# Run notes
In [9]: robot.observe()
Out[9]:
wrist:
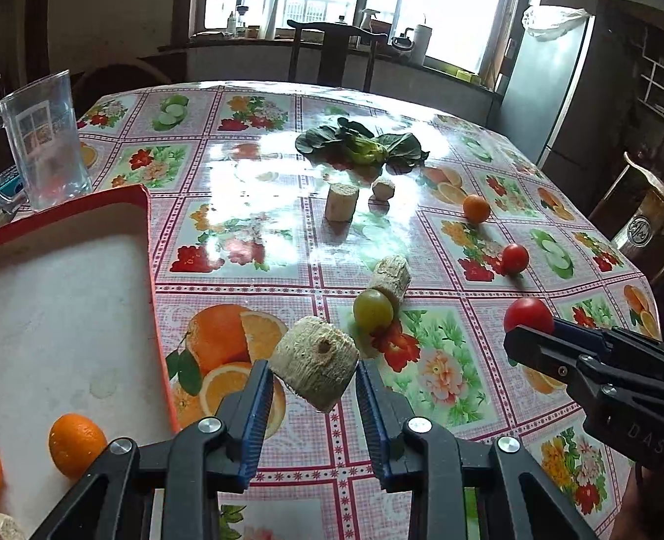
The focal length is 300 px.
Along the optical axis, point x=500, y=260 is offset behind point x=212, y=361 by 5 inches.
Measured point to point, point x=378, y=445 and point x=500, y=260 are 11 inches apart.
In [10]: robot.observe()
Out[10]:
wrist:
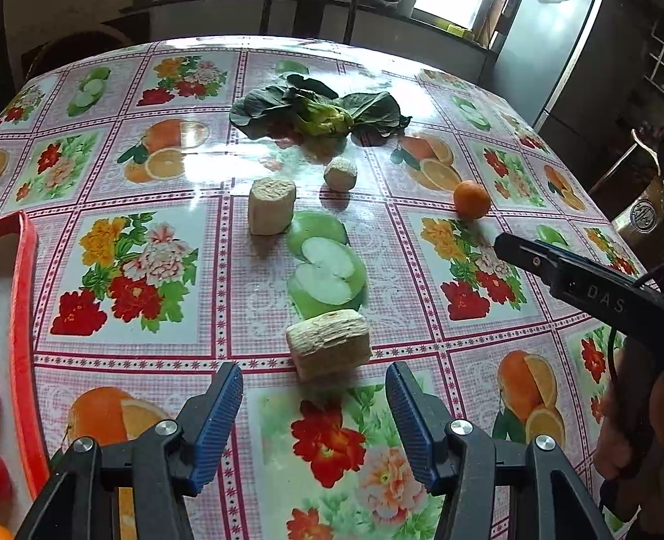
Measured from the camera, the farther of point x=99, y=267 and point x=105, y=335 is point x=99, y=267.
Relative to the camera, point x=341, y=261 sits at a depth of 8 inches.
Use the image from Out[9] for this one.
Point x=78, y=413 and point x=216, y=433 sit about 5 inches from each other.
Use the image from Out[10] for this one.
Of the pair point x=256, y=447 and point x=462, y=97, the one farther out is point x=462, y=97.
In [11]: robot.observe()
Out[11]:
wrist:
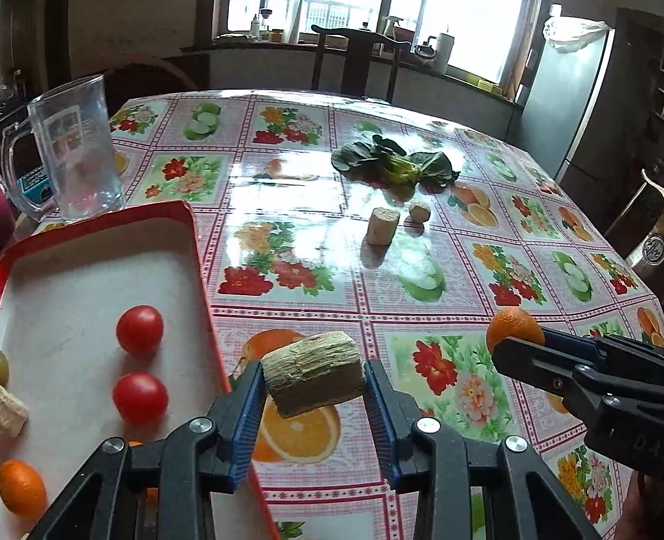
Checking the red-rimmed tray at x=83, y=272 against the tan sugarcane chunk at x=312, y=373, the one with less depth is the tan sugarcane chunk.
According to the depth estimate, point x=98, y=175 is 9 inches from the camera.
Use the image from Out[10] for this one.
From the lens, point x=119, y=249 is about 6 inches away.
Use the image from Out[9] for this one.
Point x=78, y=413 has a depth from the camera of 4 inches.
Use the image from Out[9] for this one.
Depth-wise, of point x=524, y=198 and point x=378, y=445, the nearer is point x=378, y=445.
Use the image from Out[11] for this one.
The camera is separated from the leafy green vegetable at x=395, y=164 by 14 inches.
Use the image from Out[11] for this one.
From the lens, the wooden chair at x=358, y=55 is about 46 inches away.
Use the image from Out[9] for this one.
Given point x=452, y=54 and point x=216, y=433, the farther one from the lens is point x=452, y=54.
